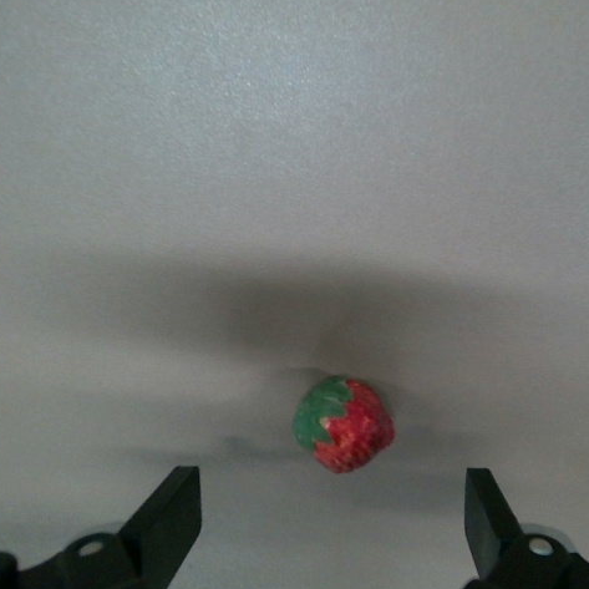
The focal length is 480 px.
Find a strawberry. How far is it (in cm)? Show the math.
Position in the image: (341, 421)
Edges: (312, 387), (370, 459)
Size in the image = sqrt((370 - 312)^2 + (459 - 387)^2) = 92 px
Actual size: about 3.1 cm
Distance = focal length * actual size / size in the image = 480 * 3.1 / 92 = 16.2 cm
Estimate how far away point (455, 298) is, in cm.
17.7
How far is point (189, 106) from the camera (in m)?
0.151
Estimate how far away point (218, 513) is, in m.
0.185
